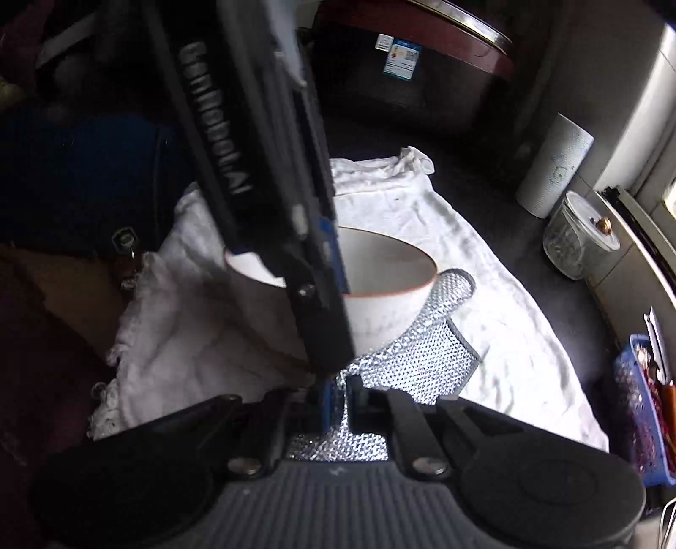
**is the spot at (548, 343) behind the spot at (123, 355) depth-wise
(Y/N)**
Y

**In terms of distance to the camera, which is greater: the spot at (389, 284) or the spot at (603, 316)? Reply in plain English.**
Looks like the spot at (603, 316).

**Is it the spot at (464, 388) or the spot at (472, 417) that's farther from the camera? Reply in plain English.**
The farther one is the spot at (464, 388).

**How far is the spot at (123, 355) away from the spot at (389, 284)? Reply in plain English.**
Close to 173 mm.

